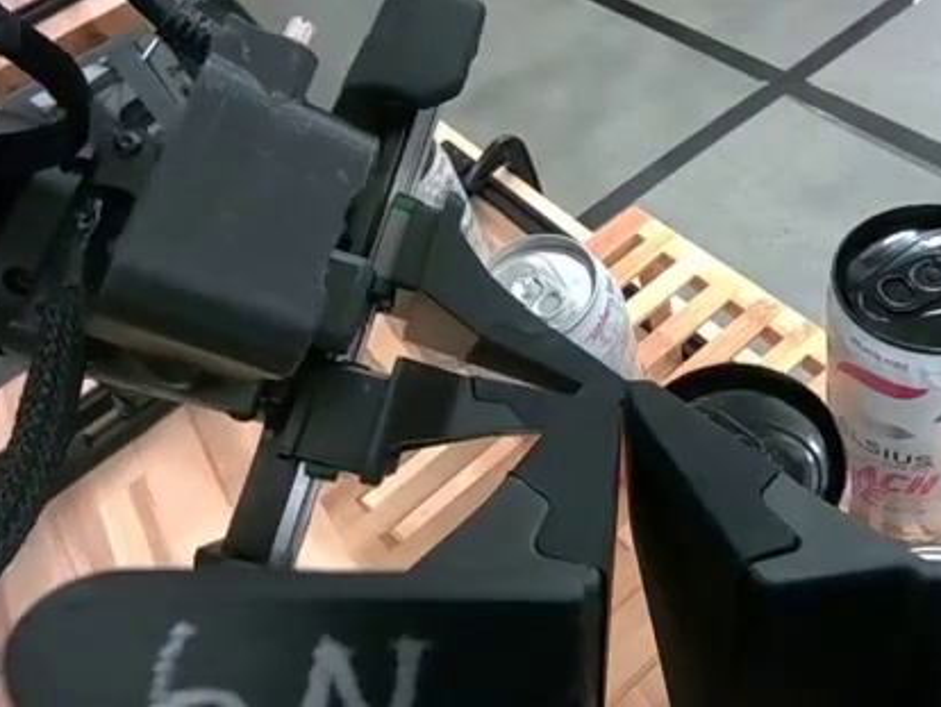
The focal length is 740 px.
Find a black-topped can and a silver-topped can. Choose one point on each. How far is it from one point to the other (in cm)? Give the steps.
Black-topped can: pixel (937, 285), depth ≈ 20.4 cm
Silver-topped can: pixel (558, 278), depth ≈ 28.4 cm
Offset in the image plane ≈ 10.5 cm
Depth offset = 28.4 - 20.4 = 8.0 cm
Straight-line distance = √(offset in the image plane² + depth offset²) = √(10.5² + 8.0²) = 13.2 cm
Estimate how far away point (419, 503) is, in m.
0.375
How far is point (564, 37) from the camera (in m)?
2.475
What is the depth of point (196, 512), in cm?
60.9
